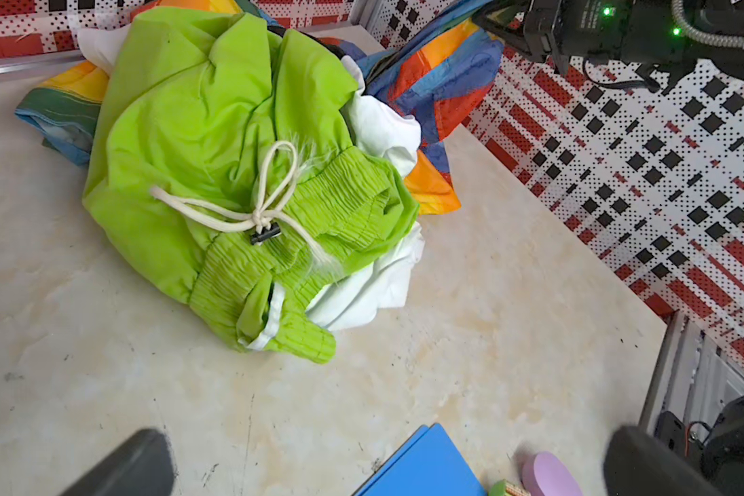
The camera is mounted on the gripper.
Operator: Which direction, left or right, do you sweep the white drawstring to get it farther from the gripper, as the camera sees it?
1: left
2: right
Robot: 1
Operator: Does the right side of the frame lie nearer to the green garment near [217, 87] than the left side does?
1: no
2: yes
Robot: 1
